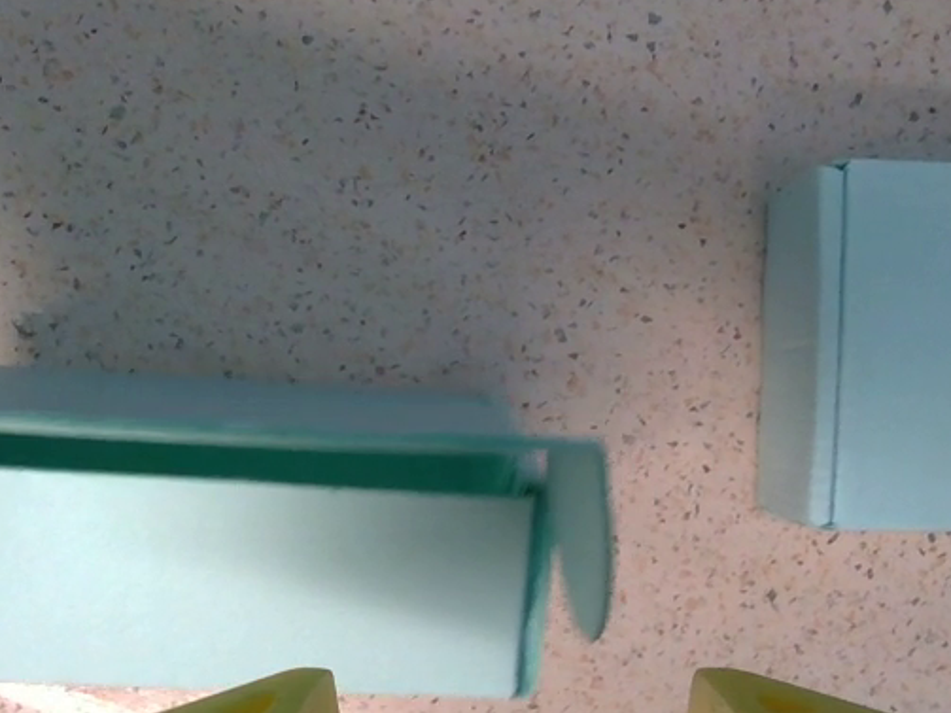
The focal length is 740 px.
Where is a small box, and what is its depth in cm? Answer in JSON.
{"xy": [934, 394], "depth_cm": 20.3}
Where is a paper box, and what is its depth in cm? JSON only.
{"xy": [118, 530], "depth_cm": 12.9}
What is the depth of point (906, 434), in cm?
20.3
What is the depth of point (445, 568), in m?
0.13
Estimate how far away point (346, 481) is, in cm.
13.3
